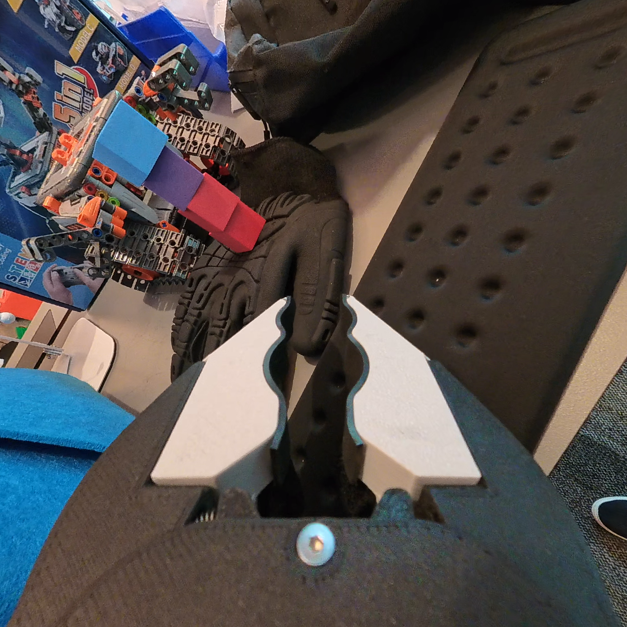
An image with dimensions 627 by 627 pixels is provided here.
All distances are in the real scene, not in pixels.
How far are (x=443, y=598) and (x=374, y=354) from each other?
61 mm

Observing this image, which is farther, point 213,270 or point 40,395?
point 213,270

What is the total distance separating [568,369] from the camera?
112 millimetres

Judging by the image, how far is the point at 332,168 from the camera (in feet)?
0.758

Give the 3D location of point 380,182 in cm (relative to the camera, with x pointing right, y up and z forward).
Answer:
(4.5, 8.7, 21.1)

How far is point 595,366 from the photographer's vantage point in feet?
0.376

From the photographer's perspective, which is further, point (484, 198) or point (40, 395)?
point (40, 395)

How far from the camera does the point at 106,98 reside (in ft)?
0.811

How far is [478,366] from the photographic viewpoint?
0.378 feet

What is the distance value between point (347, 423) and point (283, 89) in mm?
220

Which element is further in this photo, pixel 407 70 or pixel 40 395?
pixel 407 70

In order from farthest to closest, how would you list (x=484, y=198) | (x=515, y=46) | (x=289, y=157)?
(x=289, y=157), (x=515, y=46), (x=484, y=198)

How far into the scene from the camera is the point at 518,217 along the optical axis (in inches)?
5.04

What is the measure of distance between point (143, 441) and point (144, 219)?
24.9 centimetres

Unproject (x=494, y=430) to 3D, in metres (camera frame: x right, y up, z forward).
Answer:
(0.043, -0.028, 0.070)

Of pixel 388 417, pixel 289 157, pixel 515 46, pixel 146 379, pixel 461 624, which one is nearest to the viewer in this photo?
pixel 461 624

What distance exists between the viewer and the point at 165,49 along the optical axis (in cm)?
40.6

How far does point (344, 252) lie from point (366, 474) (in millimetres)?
148

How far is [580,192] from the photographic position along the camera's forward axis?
0.385 feet

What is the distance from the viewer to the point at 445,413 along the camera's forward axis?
0.245 ft

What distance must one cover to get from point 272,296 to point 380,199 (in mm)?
96

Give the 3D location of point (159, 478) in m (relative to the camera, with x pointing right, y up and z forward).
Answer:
(-0.031, -0.034, 0.061)
